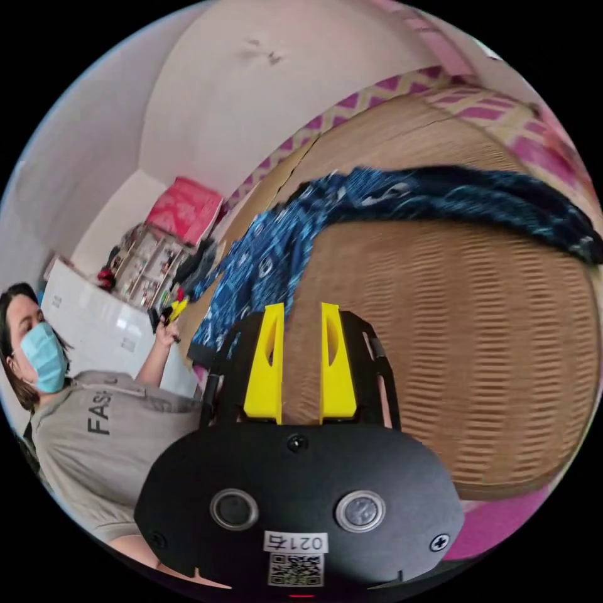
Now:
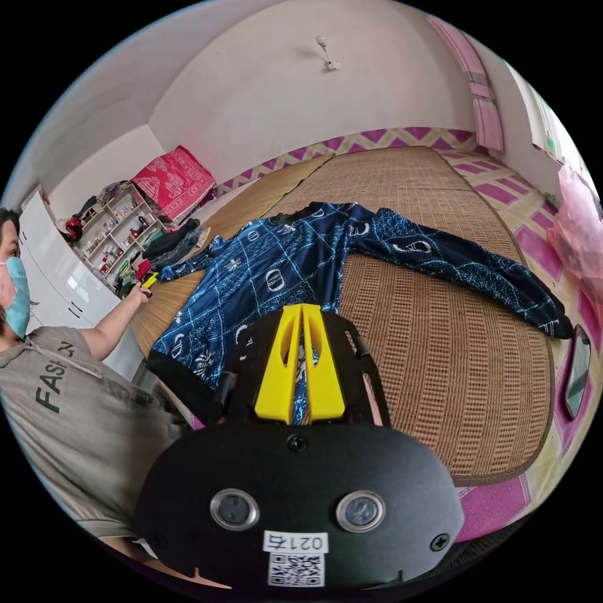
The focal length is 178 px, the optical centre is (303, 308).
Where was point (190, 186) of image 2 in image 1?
[201, 209]
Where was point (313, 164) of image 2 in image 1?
[303, 150]
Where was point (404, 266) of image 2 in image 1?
[382, 218]
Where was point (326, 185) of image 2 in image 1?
[314, 165]
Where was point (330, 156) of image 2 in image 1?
[316, 137]
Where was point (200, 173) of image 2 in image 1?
[207, 195]
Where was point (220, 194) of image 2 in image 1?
[232, 207]
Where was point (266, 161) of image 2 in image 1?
[261, 163]
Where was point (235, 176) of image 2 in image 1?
[239, 187]
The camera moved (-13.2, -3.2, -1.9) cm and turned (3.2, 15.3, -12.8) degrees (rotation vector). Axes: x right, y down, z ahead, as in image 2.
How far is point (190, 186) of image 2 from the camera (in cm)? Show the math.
Same point in image 1: (201, 209)
Lens distortion: too large to triangulate
Estimated depth ~ 198.8 cm
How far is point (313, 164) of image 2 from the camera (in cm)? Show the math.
Same point in image 1: (303, 150)
Lens distortion: too large to triangulate
Estimated depth ~ 133.5 cm
